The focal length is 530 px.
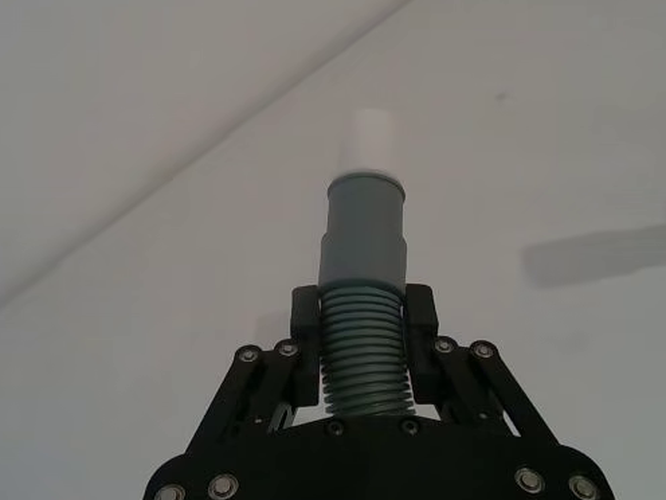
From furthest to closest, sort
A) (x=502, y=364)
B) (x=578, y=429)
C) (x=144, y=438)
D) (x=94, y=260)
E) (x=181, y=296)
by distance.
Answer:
(x=94, y=260)
(x=181, y=296)
(x=144, y=438)
(x=578, y=429)
(x=502, y=364)

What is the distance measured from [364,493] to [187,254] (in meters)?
0.29

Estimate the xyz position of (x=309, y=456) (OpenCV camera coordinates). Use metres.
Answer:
(-0.004, 0.038, 0.098)

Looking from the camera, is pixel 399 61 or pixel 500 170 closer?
pixel 500 170

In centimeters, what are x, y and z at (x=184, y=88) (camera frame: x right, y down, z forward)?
(-10.7, -11.6, 38.0)

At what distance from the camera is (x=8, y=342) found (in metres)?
0.36

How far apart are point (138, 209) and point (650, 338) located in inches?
13.50

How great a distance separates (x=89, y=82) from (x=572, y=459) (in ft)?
1.14

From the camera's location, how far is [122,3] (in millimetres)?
323

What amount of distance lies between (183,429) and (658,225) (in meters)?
0.26

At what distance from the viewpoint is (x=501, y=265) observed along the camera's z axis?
27.3cm

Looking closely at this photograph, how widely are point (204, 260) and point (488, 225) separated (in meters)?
0.18

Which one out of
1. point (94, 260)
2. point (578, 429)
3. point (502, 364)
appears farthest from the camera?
point (94, 260)

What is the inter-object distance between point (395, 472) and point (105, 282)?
32.1 centimetres

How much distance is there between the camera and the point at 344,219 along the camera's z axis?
0.532ft

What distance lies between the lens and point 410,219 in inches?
12.18

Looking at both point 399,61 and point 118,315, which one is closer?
point 118,315

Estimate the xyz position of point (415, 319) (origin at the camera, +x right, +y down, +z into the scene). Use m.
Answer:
(0.023, 0.019, 0.149)

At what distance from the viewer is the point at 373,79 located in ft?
1.30

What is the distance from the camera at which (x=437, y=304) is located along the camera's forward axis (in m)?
0.27

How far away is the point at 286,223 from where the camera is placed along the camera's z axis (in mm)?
342

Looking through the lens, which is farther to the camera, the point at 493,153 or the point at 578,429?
the point at 493,153

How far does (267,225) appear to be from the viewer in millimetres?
347
